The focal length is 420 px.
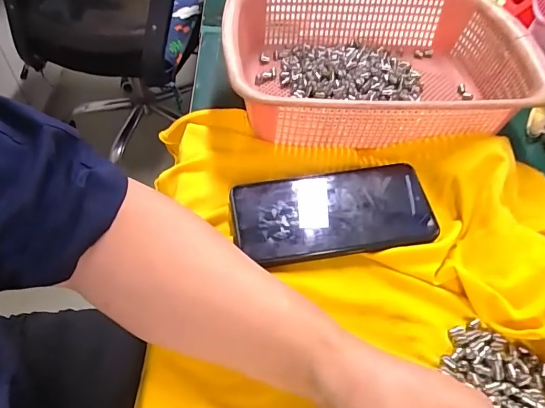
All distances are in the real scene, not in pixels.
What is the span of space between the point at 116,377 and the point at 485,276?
0.349 m

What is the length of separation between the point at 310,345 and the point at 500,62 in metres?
0.376

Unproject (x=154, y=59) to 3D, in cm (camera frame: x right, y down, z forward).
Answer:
(-29.7, -36.1, 105.0)

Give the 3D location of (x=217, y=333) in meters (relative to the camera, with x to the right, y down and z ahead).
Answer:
(-0.033, 0.078, 0.245)

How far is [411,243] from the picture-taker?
33.3cm

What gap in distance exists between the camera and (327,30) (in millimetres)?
513

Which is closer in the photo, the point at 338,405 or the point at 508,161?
the point at 338,405

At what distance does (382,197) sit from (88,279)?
23.8cm

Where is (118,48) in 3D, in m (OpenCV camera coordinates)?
(-0.378, -0.381, 1.026)

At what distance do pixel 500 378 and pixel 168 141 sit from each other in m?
0.346

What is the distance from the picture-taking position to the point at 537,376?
28.7 cm

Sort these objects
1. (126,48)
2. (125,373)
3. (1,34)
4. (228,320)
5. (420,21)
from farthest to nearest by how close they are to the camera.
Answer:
(1,34) → (126,48) → (420,21) → (125,373) → (228,320)

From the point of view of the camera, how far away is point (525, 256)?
0.318 meters

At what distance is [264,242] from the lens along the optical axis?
331 mm

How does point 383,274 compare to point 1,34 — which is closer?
point 383,274

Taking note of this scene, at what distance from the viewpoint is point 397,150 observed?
397 millimetres

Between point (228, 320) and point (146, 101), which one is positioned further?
point (146, 101)

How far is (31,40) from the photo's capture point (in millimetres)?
1046

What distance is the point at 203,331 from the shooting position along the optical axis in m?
0.248

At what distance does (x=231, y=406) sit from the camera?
26.2 cm

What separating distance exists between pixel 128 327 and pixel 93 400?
18.8 centimetres

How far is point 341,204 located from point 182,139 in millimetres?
172

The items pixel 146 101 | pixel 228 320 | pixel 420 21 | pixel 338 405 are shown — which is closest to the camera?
pixel 338 405
